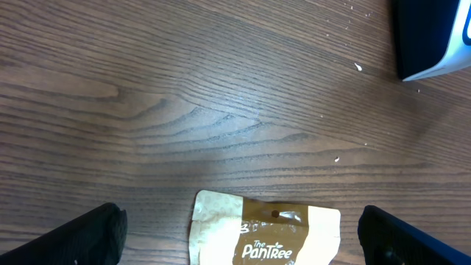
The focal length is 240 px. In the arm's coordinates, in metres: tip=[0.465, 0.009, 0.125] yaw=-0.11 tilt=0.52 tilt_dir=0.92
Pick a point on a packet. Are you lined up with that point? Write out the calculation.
Packet: pixel (247, 231)
Going straight down, the gripper lands at: (195, 168)
Gap right in the image ≈ 0.045 m
Gap up in the image ≈ -0.056 m
Image right, in the arm's axes = (cos(yaw), sin(yaw)) = (cos(-0.11), sin(-0.11)) = (0.994, -0.110)
Image up, in the arm's axes = (-sin(yaw), cos(yaw)) = (0.110, 0.994)
Move = gap right × image right + gap up × image up = 0.045 × (0.994, -0.110) + (-0.056) × (0.110, 0.994) = (0.039, -0.061) m
New position = tip + move = (0.465, 0.009) + (0.039, -0.061) = (0.504, -0.052) m
Distance to move = √(0.039² + (-0.061)²) = 0.072 m
Lined up (within 0.02 m)? 0.072 ≥ 0.02, so no
